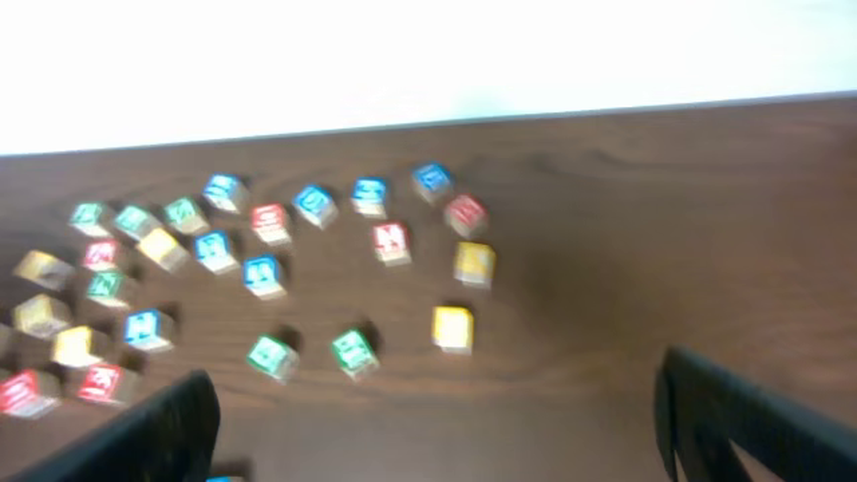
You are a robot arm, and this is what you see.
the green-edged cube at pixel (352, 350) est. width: 1.3 inches
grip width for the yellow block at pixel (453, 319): 1.4 inches
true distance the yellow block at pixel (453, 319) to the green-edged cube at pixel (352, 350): 3.9 inches
